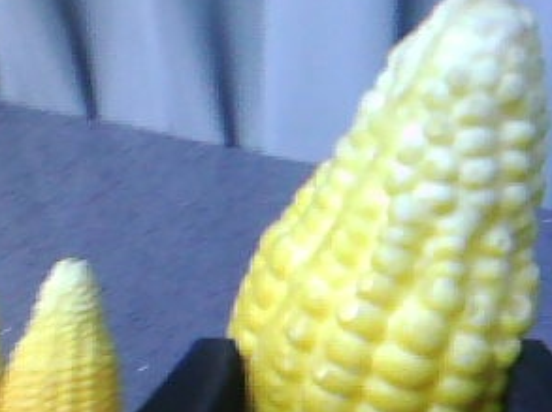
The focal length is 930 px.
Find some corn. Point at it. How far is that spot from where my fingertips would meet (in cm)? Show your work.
Where the fingertips would meet: at (372, 409), depth ≈ 12.0 cm
Corn: at (383, 313), depth ≈ 9.9 cm
Ahead = object depth − fingertip depth = 9.9 − 12.0 = -2.1 cm
Right of the fingertips ≈ 0.1 cm
Down from the fingertips ≈ -1.6 cm
Straight-line distance = √(ahead² + right² + down²) = √((-2.1)² + 0.1² + (-1.6)²) = 2.6 cm
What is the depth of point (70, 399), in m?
0.343
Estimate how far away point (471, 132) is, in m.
0.100
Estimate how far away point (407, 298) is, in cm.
10.0
